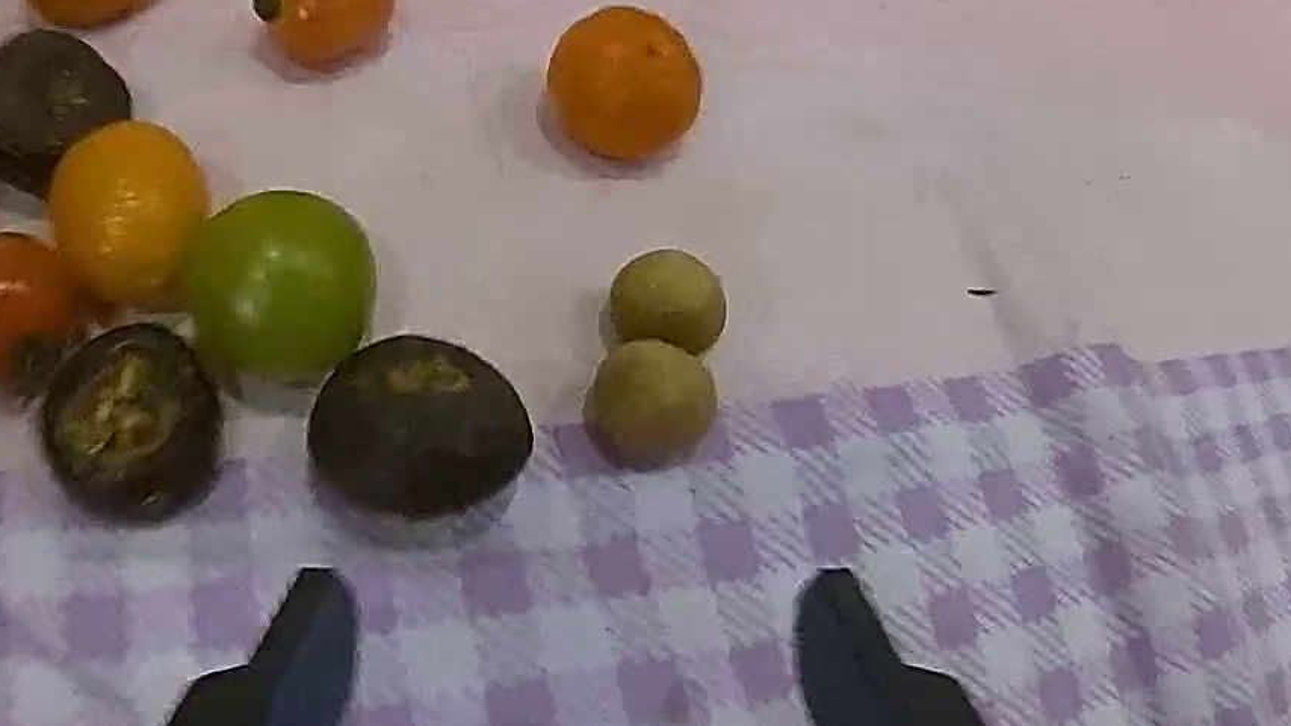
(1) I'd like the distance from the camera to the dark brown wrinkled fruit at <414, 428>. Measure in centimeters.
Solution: 16.0
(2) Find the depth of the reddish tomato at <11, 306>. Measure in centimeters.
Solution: 15.2
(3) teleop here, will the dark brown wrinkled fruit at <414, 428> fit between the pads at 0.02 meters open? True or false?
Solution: false
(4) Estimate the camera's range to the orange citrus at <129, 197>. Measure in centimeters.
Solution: 16.2
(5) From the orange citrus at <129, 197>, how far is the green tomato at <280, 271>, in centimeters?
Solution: 3.6
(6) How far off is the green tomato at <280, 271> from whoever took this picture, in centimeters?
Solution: 16.0
